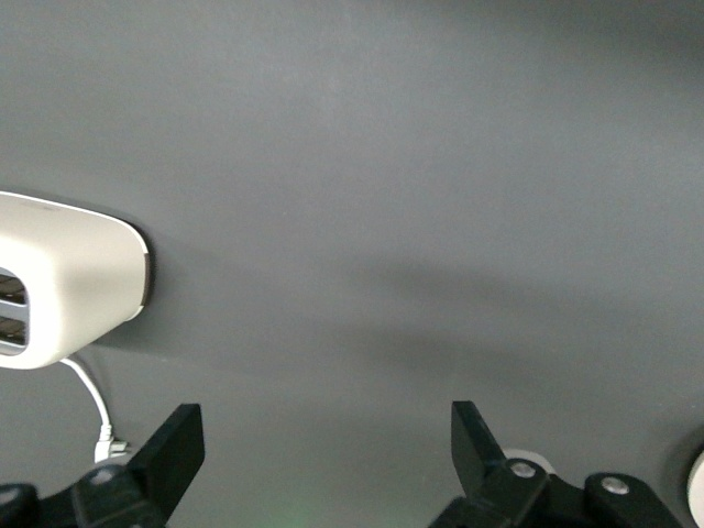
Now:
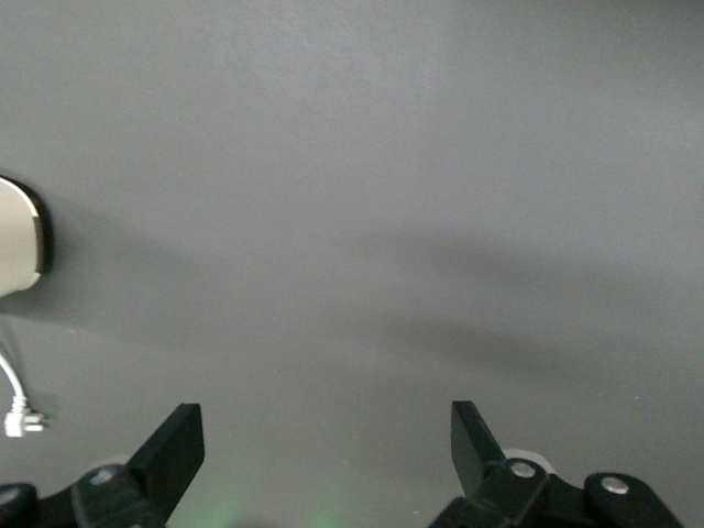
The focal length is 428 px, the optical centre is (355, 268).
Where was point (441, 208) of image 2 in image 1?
[522, 242]
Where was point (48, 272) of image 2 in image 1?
[149, 305]
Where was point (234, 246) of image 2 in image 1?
[331, 278]
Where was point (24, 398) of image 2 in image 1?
[110, 427]
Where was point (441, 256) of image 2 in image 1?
[521, 284]
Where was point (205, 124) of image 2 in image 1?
[311, 170]
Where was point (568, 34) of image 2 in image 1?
[634, 97]
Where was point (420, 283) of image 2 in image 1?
[501, 308]
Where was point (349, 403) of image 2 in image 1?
[430, 421]
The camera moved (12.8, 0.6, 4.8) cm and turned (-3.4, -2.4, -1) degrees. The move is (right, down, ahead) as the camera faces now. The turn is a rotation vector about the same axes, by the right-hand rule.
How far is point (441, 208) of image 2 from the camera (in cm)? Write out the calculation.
In image 1: (522, 242)
Lens distortion: small
Without the rotation = (522, 242) rotated by (3.4, 2.4, 1) degrees = (545, 219)
Parallax in x = 545 − 441 = 104 px
Pixels from centre = 545 − 355 = 190 px
Depth = (focal length × move right − pixels from centre × move ahead) ÷ parallax = (428 × 12.8 − 190 × 4.8) ÷ 104 = (5478.4 − 912) ÷ 104 = 4566.4 ÷ 104 = 43.9 cm
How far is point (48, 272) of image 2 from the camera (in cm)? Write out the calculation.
In image 1: (149, 305)
Lens distortion: small
Without the rotation = (149, 305) rotated by (3.4, 2.4, 1) degrees = (171, 276)
Parallax in x = 171 − 48 = 123 px
Pixels from centre = 171 − 355 = -184 px
Depth = (focal length × move right − pixels from centre × move ahead) ÷ parallax = (428 × 12.8 − (-184) × 4.8) ÷ 123 = (5478.4 − (-883.2)) ÷ 123 = 6361.6 ÷ 123 = 51.7 cm
